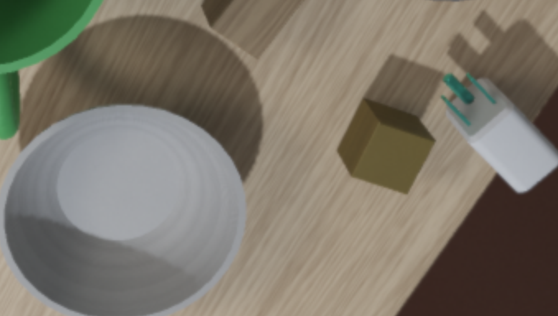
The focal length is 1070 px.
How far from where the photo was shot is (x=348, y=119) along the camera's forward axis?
17.77 inches

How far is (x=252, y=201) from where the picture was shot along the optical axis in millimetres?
460

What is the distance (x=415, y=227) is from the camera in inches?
18.94

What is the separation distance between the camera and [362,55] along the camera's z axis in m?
0.440

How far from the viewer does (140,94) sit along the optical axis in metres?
0.428

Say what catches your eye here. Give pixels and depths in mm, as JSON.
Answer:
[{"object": "cube", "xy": [385, 147], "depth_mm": 431}, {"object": "bowl", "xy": [120, 214], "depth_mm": 446}, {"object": "plug", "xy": [499, 132], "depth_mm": 428}]

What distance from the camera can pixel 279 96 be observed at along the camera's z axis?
1.446ft
